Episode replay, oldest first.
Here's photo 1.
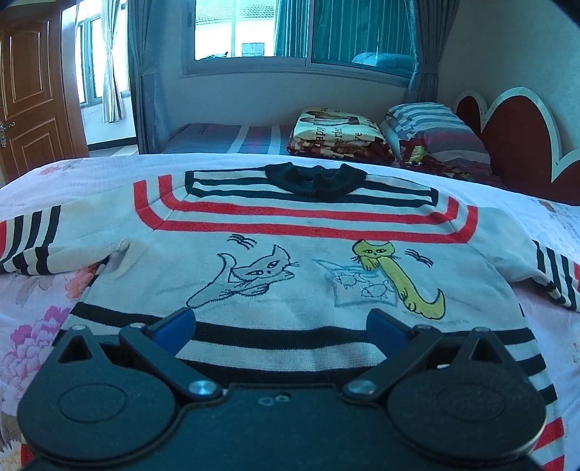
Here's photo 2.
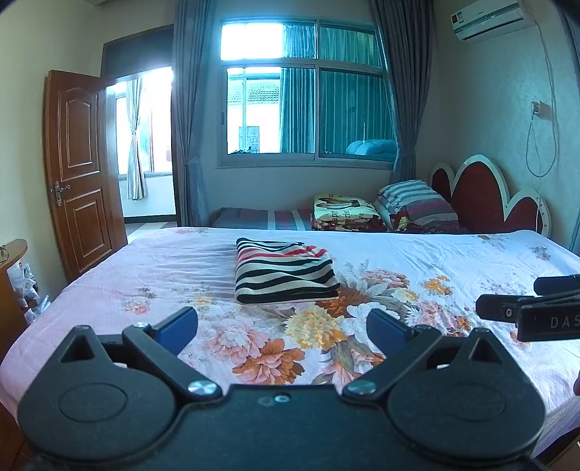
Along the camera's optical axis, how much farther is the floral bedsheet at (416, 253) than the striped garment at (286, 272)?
19.3 cm, approximately.

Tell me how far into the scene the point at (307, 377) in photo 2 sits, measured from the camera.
Close to 35.3 cm.

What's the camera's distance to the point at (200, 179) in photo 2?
It's 213.0 cm away.

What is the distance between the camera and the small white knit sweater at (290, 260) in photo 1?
The camera is 24.8 cm from the small white knit sweater at (290, 260) in photo 1.

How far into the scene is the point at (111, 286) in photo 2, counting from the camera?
Maybe 53.4 cm.

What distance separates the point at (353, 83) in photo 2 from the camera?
It's 209.0 cm away.

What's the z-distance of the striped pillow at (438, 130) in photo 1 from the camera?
The camera is 110.2 cm from the striped pillow at (438, 130) in photo 1.

